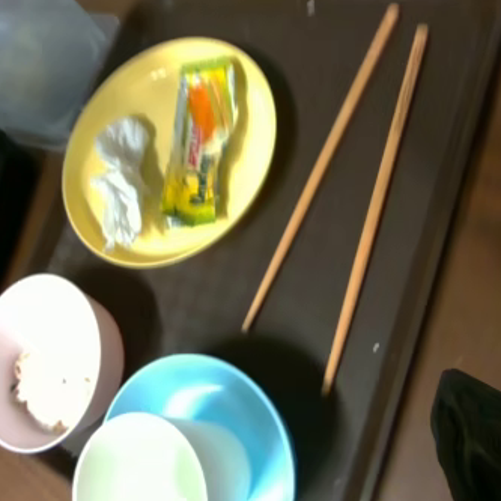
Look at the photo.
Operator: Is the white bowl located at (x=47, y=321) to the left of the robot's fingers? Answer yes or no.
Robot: Yes.
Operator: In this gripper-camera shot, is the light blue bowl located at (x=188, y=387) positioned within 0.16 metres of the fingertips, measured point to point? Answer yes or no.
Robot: No.
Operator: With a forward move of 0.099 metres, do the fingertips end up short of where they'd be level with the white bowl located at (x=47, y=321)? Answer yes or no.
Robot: Yes.
